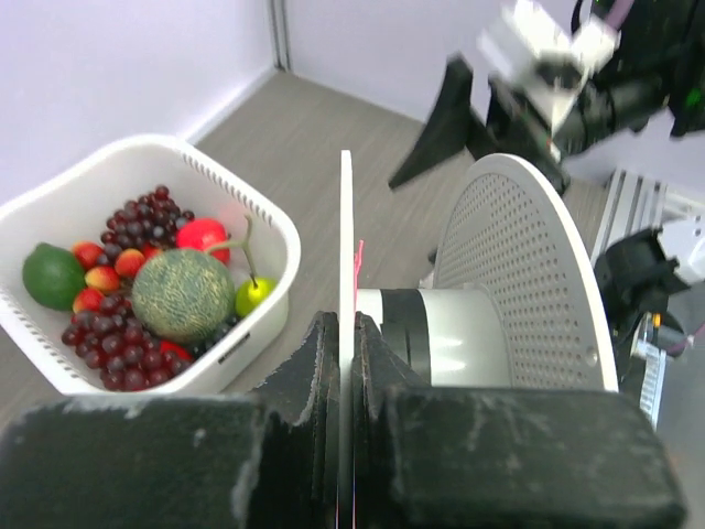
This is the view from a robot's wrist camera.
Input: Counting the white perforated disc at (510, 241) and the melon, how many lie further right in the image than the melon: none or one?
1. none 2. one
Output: 2
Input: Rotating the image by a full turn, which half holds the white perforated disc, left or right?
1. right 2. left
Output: 1
